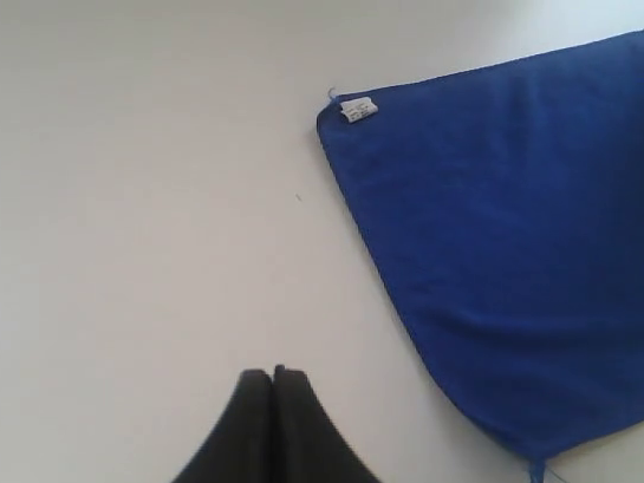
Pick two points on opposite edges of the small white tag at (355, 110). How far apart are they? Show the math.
Actual size: about 2.7 cm
Opposite edges: (343, 113), (375, 106)
Size in the image = sqrt((375 - 343)^2 + (113 - 106)^2) = 33 px
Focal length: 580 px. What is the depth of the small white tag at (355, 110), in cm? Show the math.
Depth = focal length * actual size / size in the image = 580 * 2.7 / 33 = 47.5 cm
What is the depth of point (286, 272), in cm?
39.0
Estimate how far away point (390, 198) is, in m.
0.42
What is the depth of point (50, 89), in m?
0.46
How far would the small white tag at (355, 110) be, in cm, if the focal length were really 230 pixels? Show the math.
Depth = focal length * actual size / size in the image = 230 * 2.7 / 33 = 18.8 cm
